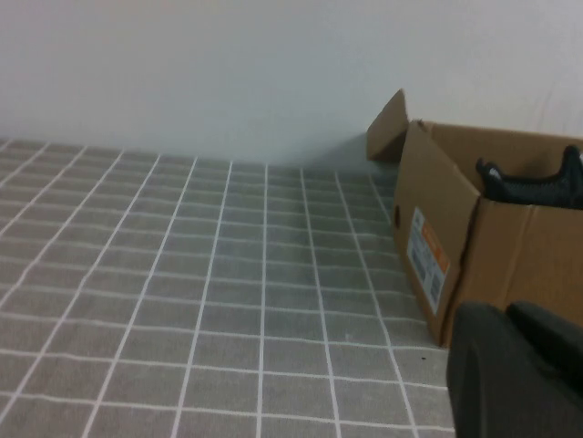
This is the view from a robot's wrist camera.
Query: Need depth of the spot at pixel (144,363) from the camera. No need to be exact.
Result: ~0.37 m
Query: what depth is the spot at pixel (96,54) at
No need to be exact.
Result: ~0.71 m
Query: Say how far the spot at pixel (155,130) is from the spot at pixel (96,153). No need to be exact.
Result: ~0.08 m
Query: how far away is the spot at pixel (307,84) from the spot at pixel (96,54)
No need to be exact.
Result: ~0.27 m
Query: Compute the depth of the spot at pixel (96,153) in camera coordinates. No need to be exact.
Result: ~0.74 m
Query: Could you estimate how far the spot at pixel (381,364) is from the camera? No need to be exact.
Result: ~0.40 m
